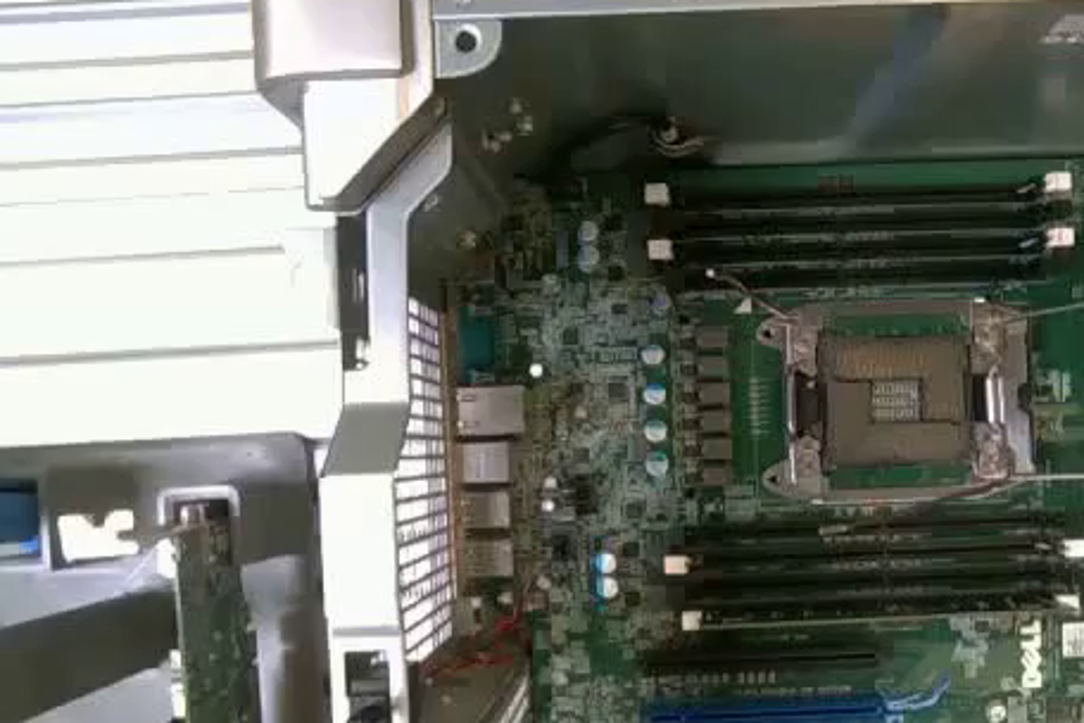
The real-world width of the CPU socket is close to 9 cm.
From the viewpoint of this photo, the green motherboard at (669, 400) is 36 cm away.
